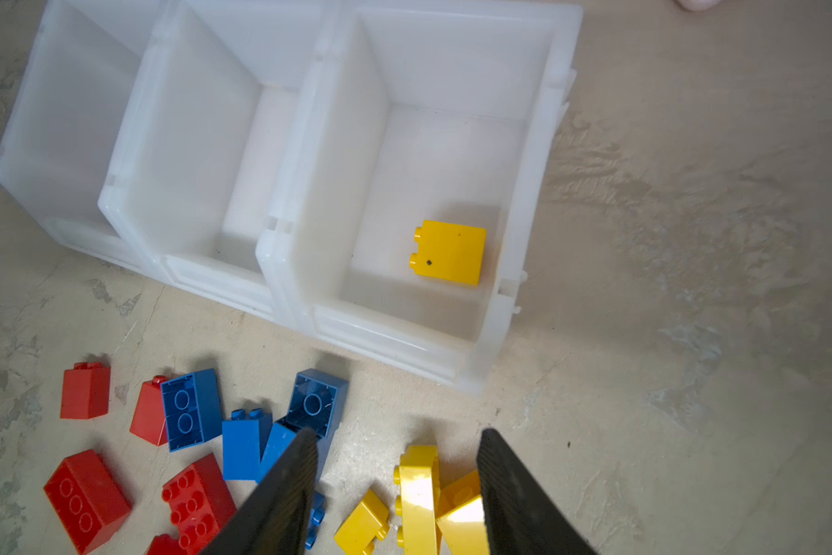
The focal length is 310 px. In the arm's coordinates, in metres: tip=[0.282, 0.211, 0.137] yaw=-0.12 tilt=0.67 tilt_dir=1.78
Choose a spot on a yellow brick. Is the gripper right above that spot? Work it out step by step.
Yellow brick: at (448, 253)
Where the gripper would land: (440, 383)
Offset right in the image: about 0.011 m
Offset up in the image: about 0.076 m
Image right, in the arm's axes = (cos(yaw), sin(yaw)) = (cos(-0.12), sin(-0.12)) = (0.993, -0.120)
Image up, in the arm's axes = (-sin(yaw), cos(yaw)) = (0.120, 0.993)
Move = offset right * image right + offset up * image up = 0.011 * (0.993, -0.120) + 0.076 * (0.120, 0.993) = (0.020, 0.074) m
Goal = tip + move = (0.282, 0.211) + (0.020, 0.074) = (0.302, 0.285) m
Length of the move = sqrt(0.020^2 + 0.074^2) = 0.077 m
Lined up (within 0.02 m)? 0.077 >= 0.02, so no
